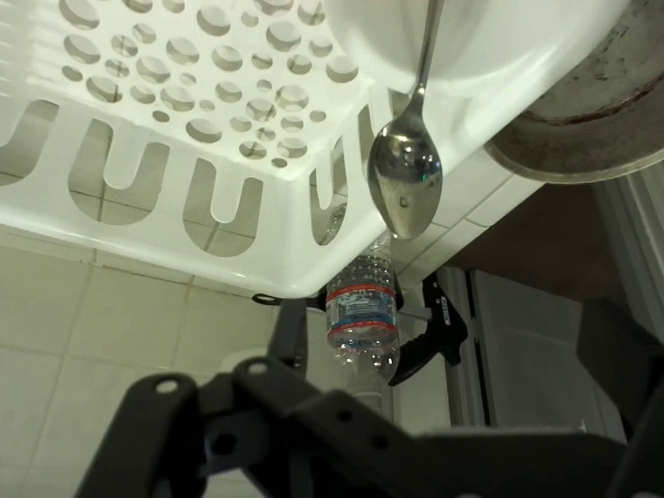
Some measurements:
> Next: point column 237, row 199 or point column 513, row 327, which is closer to the camera? Use a full sentence.
Between point column 237, row 199 and point column 513, row 327, the one more in the foreground is point column 237, row 199.
> How far does the camera sit from point column 591, row 311? Use a full sentence.
Seen from the camera, point column 591, row 311 lies at a depth of 5.9 inches.
> What's the camera's distance to point column 319, row 335? Answer in a sentence.
The distance from the camera to point column 319, row 335 comes out to 28.4 inches.
